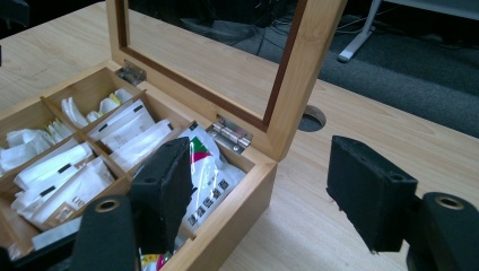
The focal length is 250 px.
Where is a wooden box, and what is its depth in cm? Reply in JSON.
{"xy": [201, 87], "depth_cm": 21.9}
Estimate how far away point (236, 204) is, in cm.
16.5
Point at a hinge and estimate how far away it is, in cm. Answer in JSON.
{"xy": [228, 133], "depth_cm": 20.5}
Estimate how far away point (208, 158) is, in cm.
20.4
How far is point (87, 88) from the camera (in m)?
0.263
